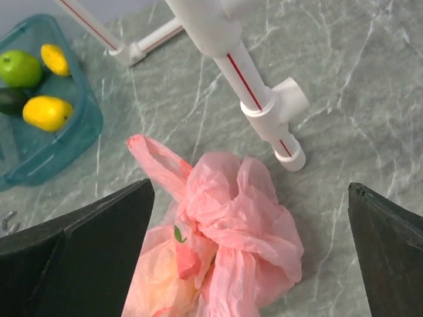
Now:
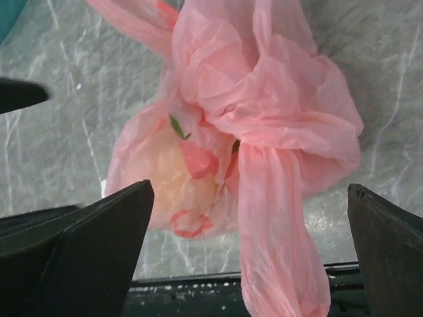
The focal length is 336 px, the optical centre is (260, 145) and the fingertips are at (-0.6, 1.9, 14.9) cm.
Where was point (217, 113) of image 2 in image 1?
[207, 224]
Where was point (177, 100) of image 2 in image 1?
[182, 216]
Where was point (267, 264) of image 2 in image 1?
[224, 309]
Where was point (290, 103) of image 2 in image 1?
[254, 225]
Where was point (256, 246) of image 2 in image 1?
[219, 300]
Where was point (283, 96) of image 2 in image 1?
[250, 218]
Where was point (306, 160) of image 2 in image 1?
[262, 267]
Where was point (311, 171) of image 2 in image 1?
[265, 278]
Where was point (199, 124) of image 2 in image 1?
[193, 233]
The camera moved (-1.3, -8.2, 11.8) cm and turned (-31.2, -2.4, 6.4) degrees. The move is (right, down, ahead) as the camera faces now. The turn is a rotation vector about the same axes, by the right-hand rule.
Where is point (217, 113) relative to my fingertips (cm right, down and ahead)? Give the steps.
In image 1: (207, 224)
Lens distortion: small
Without the rotation = (207, 224) rotated by (31.2, 2.4, -6.4) degrees = (219, 41)
Shift in y = 41 − 113 = -72 px
Pixels from centre = 41 − 145 = -104 px
Depth = (focal length × move down − pixels from centre × move ahead) ÷ shift = (336 × (-8.2) − (-104) × 11.8) ÷ (-72) = (-2755.2 − (-1227.2)) ÷ (-72) = -1528 ÷ (-72) = 21.2 cm
Right of the camera = (x − centre x) × depth ÷ focal length = (217 − 260) × 21.2 ÷ 336 = -2.7 cm
Down from the camera = (y − centre y) × depth ÷ focal length = (113 − 145) × 21.2 ÷ 336 = -2.0 cm
Offset = (right, down, depth) − fingertips = (-2.7, -2.0, 21.2) − (-0.6, 1.9, 14.9) = (-2.1, -3.9, 6.3) cm
Would the fingertips close on that exact spot? no
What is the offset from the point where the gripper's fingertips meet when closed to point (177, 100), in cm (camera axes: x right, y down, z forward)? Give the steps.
In image 1: (182, 216)
Lens distortion: small
Without the rotation = (182, 216) rotated by (31.2, 2.4, -6.4) degrees = (193, 36)
Shift in y = 36 − 100 = -64 px
Pixels from centre = 36 − 145 = -109 px
Depth = (focal length × move down − pixels from centre × move ahead) ÷ shift = (336 × (-8.2) − (-109) × 11.8) ÷ (-64) = (-2755.2 − (-1286.2)) ÷ (-64) = -1469 ÷ (-64) = 23.0 cm
Right of the camera = (x − centre x) × depth ÷ focal length = (177 − 260) × 23.0 ÷ 336 = -5.7 cm
Down from the camera = (y − centre y) × depth ÷ focal length = (100 − 145) × 23.0 ÷ 336 = -3.1 cm
Offset = (right, down, depth) − fingertips = (-5.7, -3.1, 23.0) − (-0.6, 1.9, 14.9) = (-5.1, -5.0, 8.1) cm
Would the fingertips close on that exact spot? no
